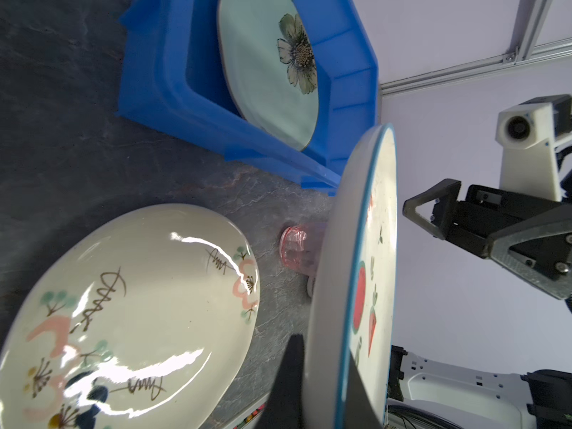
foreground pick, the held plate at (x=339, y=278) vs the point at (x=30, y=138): the held plate at (x=339, y=278)
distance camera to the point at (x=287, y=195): 380 mm
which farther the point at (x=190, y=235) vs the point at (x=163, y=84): the point at (x=190, y=235)
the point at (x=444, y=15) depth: 545 mm
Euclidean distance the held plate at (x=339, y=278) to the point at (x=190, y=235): 203 mm
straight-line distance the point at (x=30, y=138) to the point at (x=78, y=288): 92 mm
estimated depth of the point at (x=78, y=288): 176 mm
